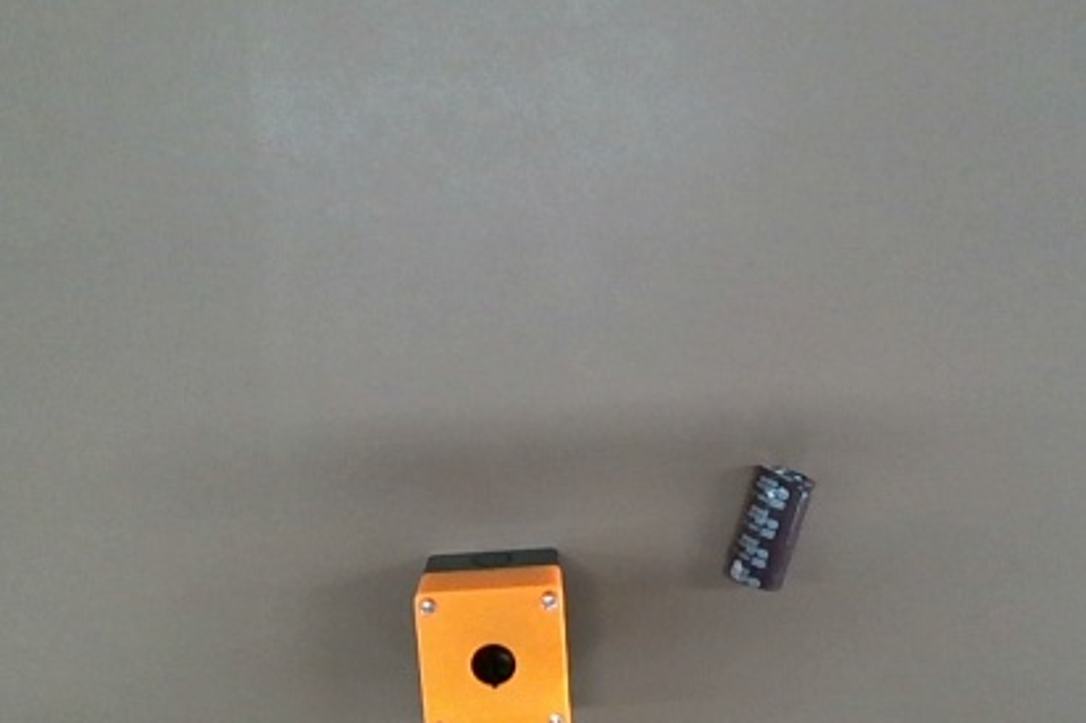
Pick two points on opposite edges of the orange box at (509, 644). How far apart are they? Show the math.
True size ≈ 7.2 cm
Edge pixels: (420, 650), (567, 641)
Apparent size = sqrt((567 - 420)^2 + (650 - 641)^2) = 147 px
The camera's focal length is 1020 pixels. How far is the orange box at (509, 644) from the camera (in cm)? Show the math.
Depth = focal length * true size / apparent size = 1020 * 7.2 / 147 = 50.0 cm
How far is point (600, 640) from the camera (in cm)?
56.2
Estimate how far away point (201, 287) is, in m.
0.518
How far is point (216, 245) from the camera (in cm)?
51.4
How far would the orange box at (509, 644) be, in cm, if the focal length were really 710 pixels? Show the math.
Depth = focal length * true size / apparent size = 710 * 7.2 / 147 = 34.8 cm
